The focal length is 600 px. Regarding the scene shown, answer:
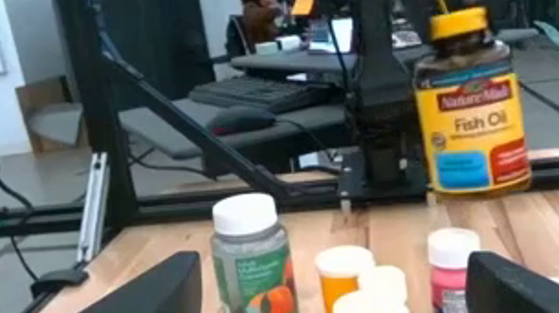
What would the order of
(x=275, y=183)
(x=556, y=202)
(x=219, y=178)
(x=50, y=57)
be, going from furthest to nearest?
1. (x=50, y=57)
2. (x=219, y=178)
3. (x=275, y=183)
4. (x=556, y=202)

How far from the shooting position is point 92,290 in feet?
2.07

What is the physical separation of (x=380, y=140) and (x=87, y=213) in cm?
38.6

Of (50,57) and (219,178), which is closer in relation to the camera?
(219,178)

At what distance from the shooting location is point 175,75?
485.0cm

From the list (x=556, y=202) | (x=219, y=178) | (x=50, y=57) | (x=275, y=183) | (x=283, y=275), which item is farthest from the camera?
(x=50, y=57)

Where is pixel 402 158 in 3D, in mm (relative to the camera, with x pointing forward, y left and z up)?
(768, -159, -3)

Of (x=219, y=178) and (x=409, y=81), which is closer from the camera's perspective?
(x=409, y=81)

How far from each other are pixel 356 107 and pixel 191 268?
2.146 ft

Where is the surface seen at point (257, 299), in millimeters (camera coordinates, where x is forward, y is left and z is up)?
(463, 17, -112)

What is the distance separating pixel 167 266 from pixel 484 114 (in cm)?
33.4

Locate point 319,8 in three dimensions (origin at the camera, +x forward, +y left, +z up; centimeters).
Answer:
(140.8, -9.6, 34.8)

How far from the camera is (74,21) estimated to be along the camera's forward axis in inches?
30.14

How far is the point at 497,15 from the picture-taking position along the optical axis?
428mm

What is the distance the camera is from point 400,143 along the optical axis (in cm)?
75.6

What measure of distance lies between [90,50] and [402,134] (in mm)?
413

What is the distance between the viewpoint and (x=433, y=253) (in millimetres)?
439

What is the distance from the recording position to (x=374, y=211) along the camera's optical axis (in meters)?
0.73

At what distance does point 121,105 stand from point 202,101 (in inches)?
17.57

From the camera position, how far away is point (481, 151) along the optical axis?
397 millimetres

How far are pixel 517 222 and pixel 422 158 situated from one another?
0.551 ft

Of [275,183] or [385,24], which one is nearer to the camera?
[385,24]

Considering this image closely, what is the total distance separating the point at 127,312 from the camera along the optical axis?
7.9 centimetres
